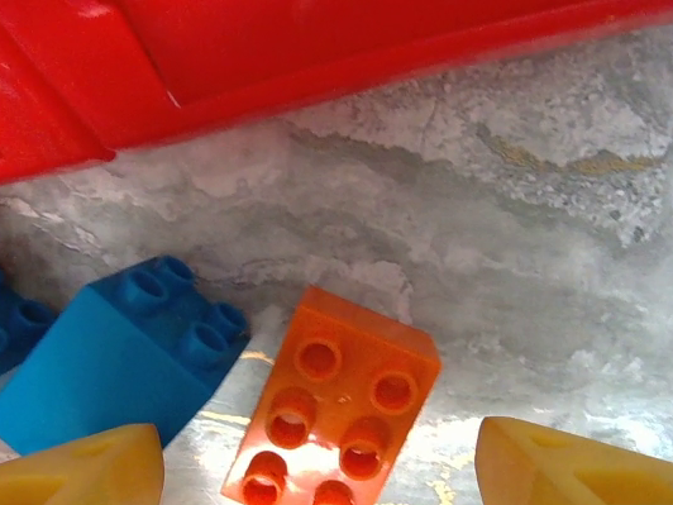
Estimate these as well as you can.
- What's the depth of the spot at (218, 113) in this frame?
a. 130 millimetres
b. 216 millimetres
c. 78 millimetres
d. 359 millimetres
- c
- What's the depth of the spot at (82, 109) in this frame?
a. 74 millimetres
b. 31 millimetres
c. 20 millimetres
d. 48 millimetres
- a
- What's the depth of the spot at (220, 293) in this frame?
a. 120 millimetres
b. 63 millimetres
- a
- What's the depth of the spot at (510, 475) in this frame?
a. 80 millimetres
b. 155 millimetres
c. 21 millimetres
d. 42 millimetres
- a
